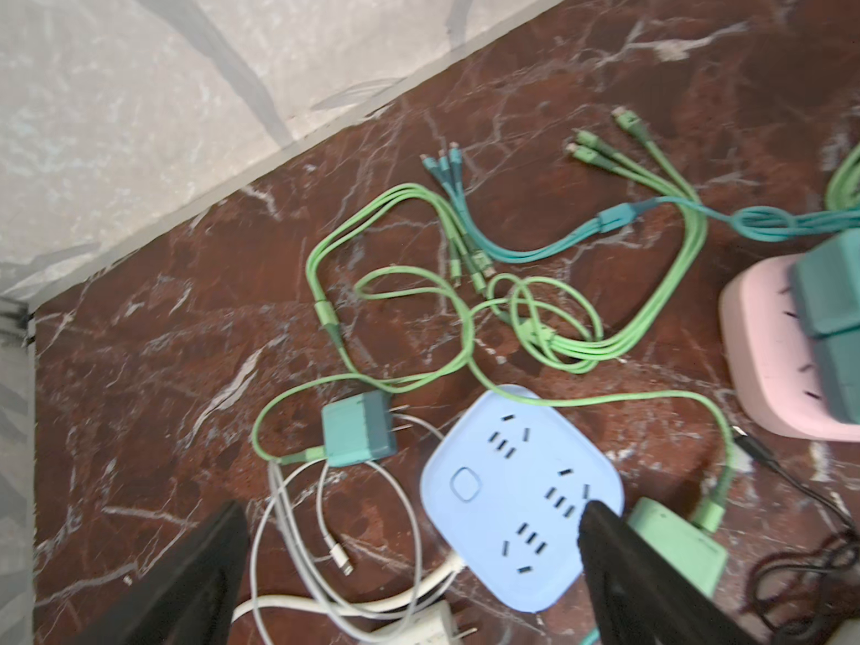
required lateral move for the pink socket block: right
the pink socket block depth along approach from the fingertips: 115 mm
